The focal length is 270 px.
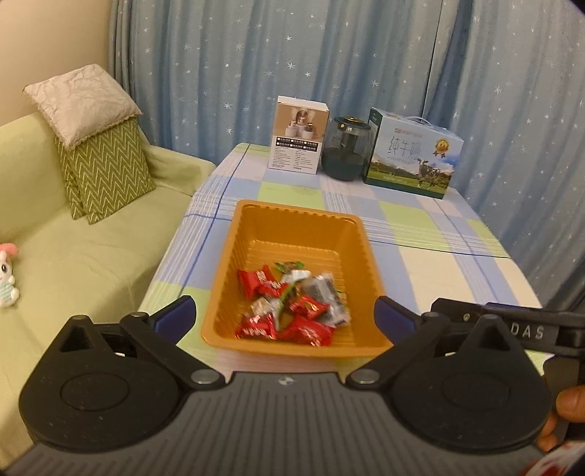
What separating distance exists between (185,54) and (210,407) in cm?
133.7

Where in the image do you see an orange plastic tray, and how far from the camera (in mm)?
(293, 220), 463 mm

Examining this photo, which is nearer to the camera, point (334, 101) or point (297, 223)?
point (297, 223)

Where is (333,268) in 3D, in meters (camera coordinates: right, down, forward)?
(0.081, 0.062, 0.451)

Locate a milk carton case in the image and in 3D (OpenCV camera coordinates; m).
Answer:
[413,154], at (0.359, -0.216, 0.683)

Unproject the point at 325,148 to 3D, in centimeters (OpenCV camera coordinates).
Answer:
(10.7, -22.3, 71.0)

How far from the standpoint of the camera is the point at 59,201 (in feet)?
2.900

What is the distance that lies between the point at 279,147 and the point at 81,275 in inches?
29.79

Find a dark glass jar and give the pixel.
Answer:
(347, 148)

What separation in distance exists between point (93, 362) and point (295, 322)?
0.953 feet

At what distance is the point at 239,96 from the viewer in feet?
3.349

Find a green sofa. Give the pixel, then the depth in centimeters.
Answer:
(73, 264), 73.7 centimeters

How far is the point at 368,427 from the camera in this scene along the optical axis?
4.3 centimetres

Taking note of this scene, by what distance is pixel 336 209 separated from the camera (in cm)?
59.7

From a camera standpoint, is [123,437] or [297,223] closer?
[123,437]

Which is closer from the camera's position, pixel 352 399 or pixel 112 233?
pixel 352 399

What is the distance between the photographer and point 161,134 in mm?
1287

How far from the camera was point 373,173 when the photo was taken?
722mm

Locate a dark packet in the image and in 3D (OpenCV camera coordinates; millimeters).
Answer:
(322, 289), at (51, 81, 372)

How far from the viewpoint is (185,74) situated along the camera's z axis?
41.23 inches

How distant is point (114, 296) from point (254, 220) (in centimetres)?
59.5

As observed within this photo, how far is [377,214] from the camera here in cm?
61.6

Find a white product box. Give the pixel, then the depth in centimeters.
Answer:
[298, 134], 67.3 centimeters
